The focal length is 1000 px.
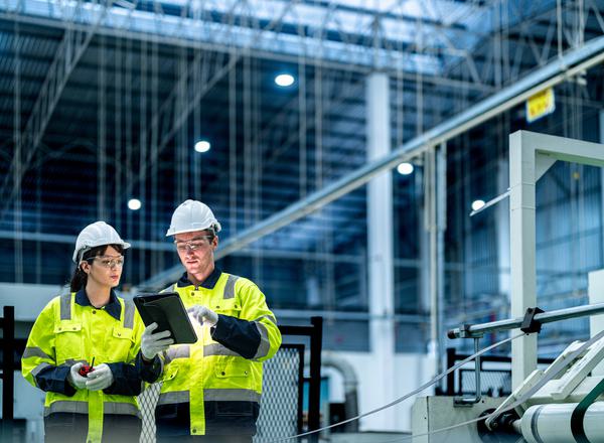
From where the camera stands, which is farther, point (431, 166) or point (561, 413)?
point (431, 166)

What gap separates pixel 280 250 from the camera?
36.2m

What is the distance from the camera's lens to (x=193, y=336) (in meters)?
4.91

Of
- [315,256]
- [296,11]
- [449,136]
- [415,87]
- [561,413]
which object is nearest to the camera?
[561,413]

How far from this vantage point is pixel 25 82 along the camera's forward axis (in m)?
24.6

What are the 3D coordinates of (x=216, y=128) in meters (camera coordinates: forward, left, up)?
(28.69, 2.43, 2.66)

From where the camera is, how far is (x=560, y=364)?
541 centimetres

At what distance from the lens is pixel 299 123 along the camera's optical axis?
28906 millimetres

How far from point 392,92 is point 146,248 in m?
8.96

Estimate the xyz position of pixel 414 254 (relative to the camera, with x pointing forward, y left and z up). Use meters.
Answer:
(34.31, -3.83, -1.12)

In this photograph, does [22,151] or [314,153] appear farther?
[314,153]

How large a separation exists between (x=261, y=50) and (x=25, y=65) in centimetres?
561

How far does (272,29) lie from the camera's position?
23812 mm

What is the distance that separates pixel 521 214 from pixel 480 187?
25861mm

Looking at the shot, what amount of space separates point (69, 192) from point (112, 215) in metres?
1.55

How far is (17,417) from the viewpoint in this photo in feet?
31.0

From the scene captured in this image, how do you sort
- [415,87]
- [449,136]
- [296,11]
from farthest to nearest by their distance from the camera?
[415,87] → [296,11] → [449,136]

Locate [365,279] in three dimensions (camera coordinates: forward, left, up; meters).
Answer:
(34.69, -2.21, -2.00)

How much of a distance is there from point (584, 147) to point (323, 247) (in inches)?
1212

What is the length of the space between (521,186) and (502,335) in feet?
68.7

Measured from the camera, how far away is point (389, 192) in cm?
2439

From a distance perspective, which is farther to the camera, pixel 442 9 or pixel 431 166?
pixel 442 9

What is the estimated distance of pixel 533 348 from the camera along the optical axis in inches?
238
